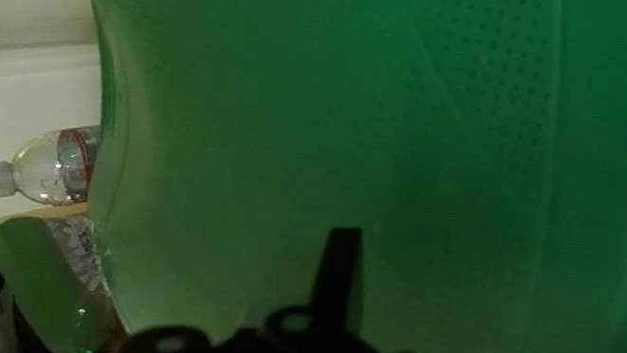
Camera distance of the surface at x=15, y=309?
Options: 86.7 inches | 14.5 inches | 26.4 inches | 47.8 inches
26.4 inches

Camera distance of the surface at x=40, y=223?
Options: 98.5 inches | 22.7 inches | 47.3 inches
22.7 inches

Camera distance of the surface at x=112, y=336?
Options: 21.1 inches | 12.9 inches
21.1 inches

